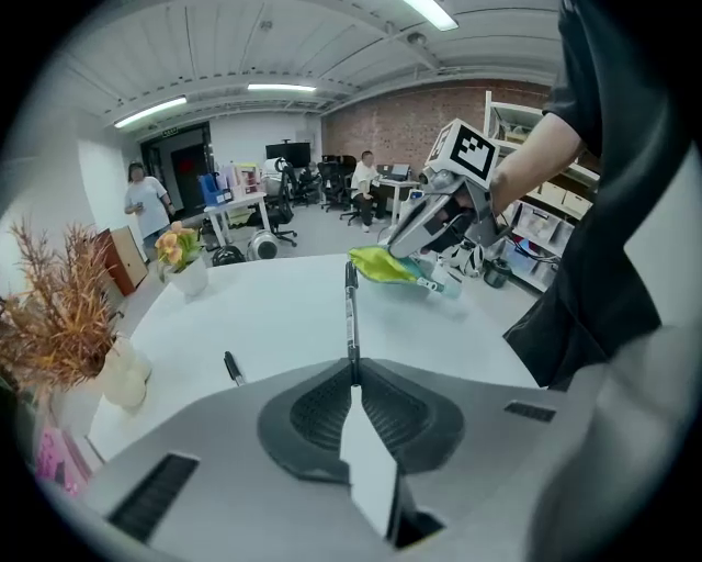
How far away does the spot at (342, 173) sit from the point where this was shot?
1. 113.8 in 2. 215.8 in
1

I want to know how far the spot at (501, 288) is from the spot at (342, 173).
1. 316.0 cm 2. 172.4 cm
1

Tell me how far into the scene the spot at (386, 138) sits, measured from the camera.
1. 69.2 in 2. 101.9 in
2

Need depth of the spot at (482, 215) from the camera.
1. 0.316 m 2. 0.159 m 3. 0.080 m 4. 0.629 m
2

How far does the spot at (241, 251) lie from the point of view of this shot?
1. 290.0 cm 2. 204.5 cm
2

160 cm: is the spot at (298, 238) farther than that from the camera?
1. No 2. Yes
2

